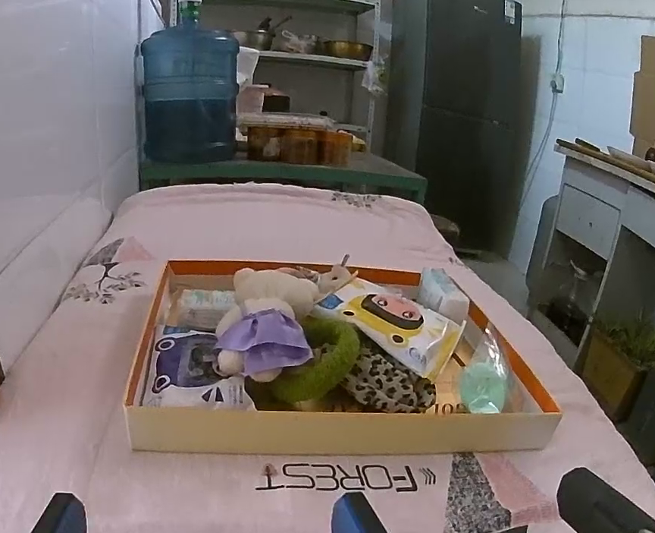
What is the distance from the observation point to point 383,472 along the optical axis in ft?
0.86

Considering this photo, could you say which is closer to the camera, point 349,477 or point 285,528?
point 285,528

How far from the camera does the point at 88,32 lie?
22.65 inches

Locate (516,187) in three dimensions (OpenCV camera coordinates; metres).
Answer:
(1.098, -0.493, 2.520)

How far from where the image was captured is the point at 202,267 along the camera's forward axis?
440 mm

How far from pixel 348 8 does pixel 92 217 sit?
7.131ft

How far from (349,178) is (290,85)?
1341 mm

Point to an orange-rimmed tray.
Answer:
[338,433]

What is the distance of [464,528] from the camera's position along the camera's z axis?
0.755 ft

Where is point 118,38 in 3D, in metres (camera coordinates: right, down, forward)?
(-0.384, -0.497, 0.817)

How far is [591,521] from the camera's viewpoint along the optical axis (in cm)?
11.3

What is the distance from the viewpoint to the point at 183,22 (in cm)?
112.9

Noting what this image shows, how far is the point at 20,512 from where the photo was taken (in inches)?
7.13

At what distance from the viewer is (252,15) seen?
7.321 feet

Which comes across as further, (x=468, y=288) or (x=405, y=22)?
(x=405, y=22)

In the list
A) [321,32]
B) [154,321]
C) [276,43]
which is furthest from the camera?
[321,32]

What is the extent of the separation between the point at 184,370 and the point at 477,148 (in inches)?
93.78

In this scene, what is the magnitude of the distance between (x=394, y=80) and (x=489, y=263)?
3.623ft
